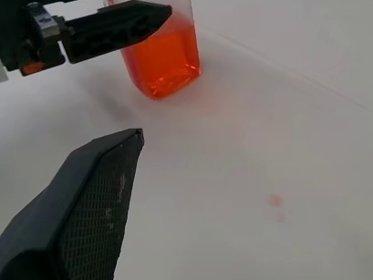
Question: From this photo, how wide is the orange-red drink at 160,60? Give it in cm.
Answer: I'd estimate 6.0 centimeters.

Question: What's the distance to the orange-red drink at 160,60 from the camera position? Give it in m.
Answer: That's 0.271 meters.

